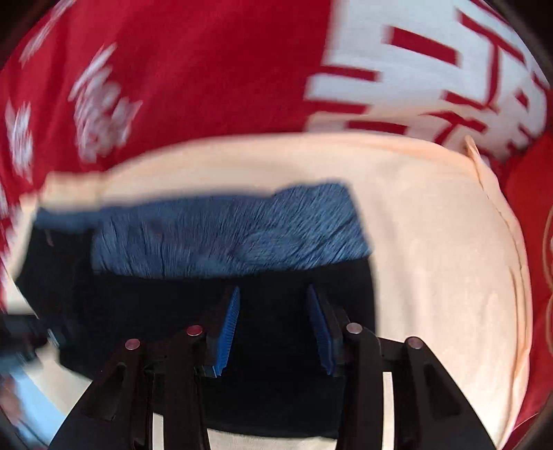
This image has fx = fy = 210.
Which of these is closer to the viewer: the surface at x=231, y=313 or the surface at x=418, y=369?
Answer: The surface at x=418, y=369.
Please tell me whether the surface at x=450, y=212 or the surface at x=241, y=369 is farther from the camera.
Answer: The surface at x=450, y=212.
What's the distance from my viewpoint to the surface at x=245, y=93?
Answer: 15.7 cm.
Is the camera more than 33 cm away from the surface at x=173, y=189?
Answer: Nope.
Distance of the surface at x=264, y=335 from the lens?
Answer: 12.1 cm.
